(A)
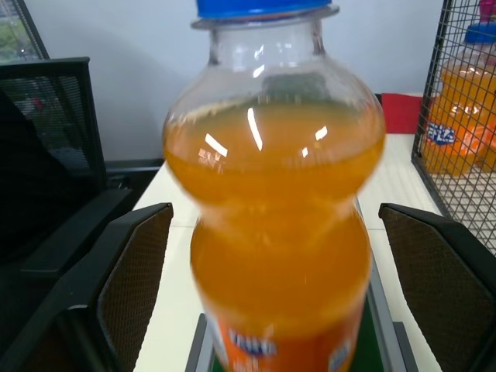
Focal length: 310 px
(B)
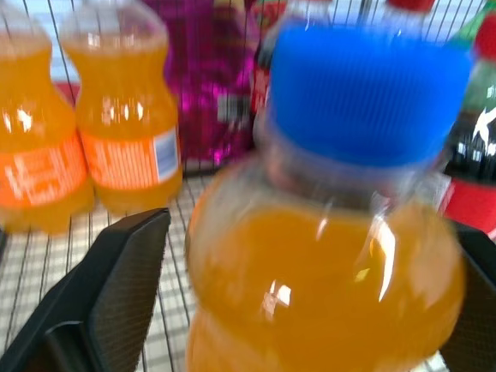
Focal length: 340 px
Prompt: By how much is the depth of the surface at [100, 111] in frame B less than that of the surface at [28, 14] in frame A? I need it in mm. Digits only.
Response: 658

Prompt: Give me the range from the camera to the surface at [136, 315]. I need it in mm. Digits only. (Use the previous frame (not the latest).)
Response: 69

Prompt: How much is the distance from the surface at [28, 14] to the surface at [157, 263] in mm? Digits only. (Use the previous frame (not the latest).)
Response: 1116

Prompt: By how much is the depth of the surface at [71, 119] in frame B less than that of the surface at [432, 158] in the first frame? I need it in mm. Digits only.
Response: 151

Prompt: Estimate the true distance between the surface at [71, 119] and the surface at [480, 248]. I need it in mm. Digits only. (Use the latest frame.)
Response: 223

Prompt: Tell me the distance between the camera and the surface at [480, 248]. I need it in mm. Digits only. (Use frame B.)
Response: 73

